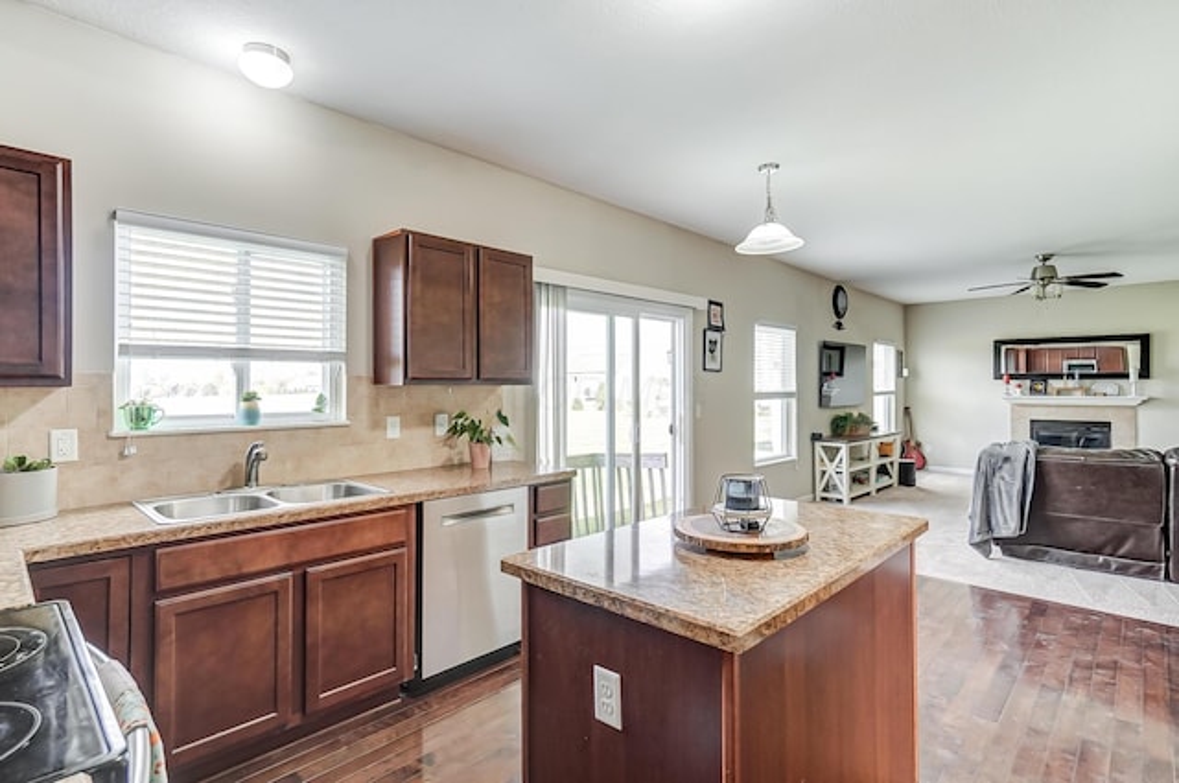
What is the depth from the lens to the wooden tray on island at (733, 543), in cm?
160.8
